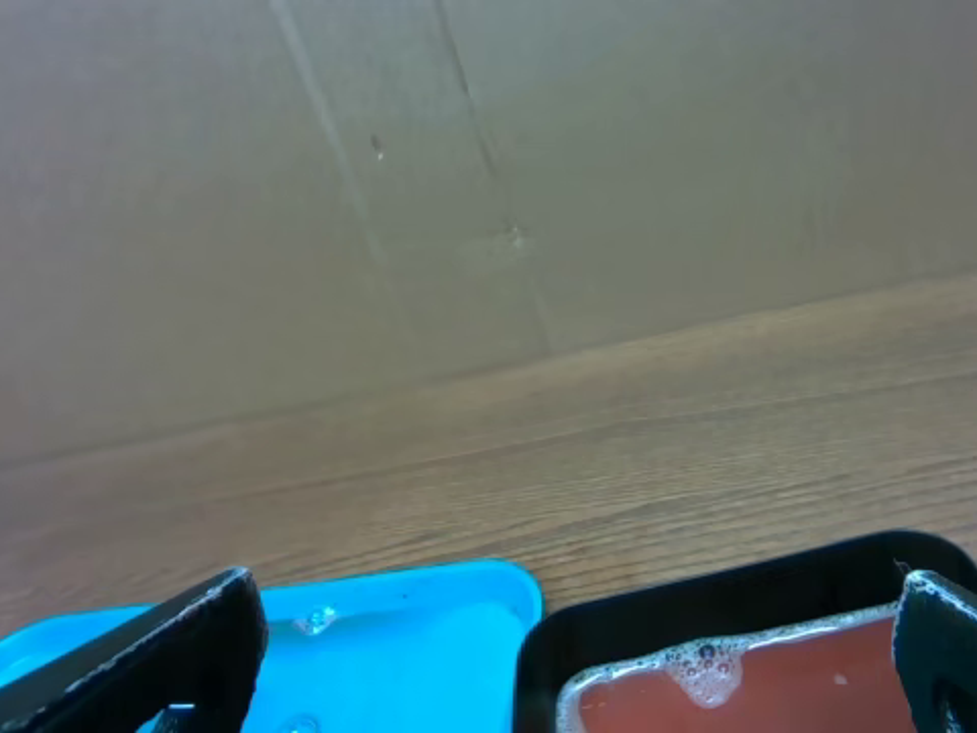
Question: relative position of the red tray at (572, 652) wrt fingertips in gripper coords
I need it in cm. Round it.
Answer: Should be 0 centimeters left, 17 centimeters down and 14 centimeters forward.

